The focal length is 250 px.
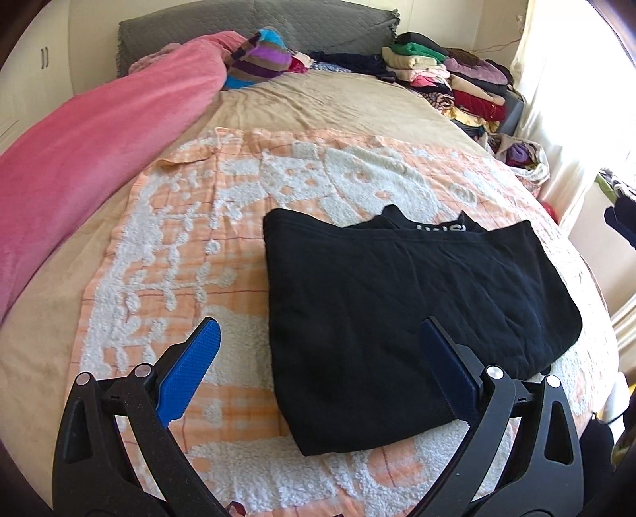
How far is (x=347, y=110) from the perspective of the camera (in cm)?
65.6

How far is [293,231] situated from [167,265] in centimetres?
14.4

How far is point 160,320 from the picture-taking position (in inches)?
7.55

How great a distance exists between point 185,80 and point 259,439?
2.351ft

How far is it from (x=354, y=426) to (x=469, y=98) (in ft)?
6.099

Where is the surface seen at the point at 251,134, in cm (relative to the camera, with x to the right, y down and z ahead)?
(-13.4, -24.3, 44.5)

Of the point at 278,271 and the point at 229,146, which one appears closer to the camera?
the point at 278,271

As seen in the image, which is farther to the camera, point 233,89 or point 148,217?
point 233,89

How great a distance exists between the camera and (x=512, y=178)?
0.542 meters

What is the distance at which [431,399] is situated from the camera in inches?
6.34

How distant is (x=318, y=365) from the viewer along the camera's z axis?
0.543ft

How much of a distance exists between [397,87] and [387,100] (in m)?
0.431

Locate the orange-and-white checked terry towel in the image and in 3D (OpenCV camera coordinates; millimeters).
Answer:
[191, 247], at (-143, -8, 253)

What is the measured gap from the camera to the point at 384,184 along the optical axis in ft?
1.238

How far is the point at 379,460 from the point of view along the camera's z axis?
138 millimetres

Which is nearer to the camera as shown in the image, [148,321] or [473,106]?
[148,321]

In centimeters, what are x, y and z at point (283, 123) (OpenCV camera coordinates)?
(-8.0, -30.9, 52.2)

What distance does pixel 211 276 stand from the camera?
0.231 meters
